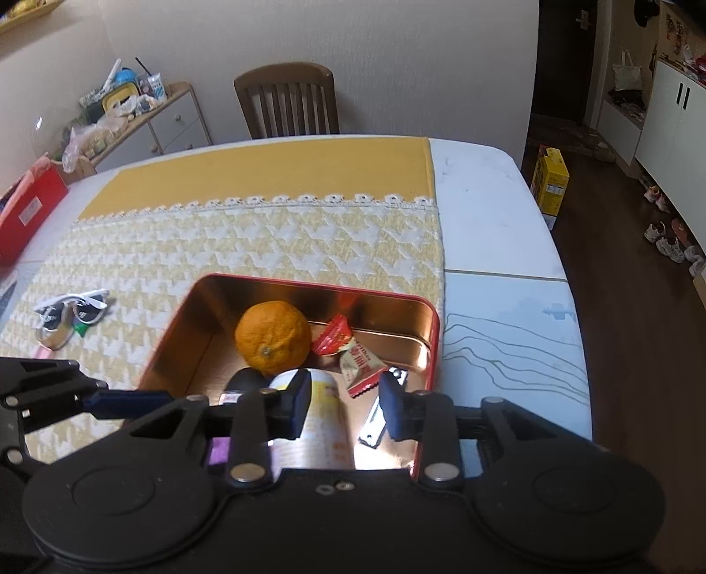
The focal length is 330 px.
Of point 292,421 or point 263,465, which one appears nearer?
point 263,465

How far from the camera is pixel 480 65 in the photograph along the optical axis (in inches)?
32.59

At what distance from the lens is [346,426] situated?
19.0cm

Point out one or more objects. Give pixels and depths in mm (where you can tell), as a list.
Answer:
- yellow label (324, 424): 178 mm
- red snack packet (348, 348): 223 mm
- yellow houndstooth cloth (287, 247): 339 mm
- white tabletop (507, 335): 249 mm
- red box (26, 212)
- wooden chair (287, 100): 1015 mm

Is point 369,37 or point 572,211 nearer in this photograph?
point 369,37

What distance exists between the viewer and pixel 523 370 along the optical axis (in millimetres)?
229

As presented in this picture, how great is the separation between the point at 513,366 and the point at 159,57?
1506mm

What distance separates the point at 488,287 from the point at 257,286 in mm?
200

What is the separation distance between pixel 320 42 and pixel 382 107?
1.091ft

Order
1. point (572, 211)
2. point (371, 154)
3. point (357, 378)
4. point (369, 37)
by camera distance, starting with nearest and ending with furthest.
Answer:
point (357, 378), point (371, 154), point (369, 37), point (572, 211)

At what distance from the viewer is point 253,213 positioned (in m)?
0.386

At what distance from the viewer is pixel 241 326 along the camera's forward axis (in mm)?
214

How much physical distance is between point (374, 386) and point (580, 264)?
142.8cm

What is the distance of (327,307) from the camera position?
236 mm

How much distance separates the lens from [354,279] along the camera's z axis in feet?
0.987

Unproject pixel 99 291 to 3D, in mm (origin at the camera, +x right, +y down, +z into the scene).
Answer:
(-298, -12, 314)

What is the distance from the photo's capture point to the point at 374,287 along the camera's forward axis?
29.3 cm

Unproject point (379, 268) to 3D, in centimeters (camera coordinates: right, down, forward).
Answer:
(3.0, -3.1, 30.5)
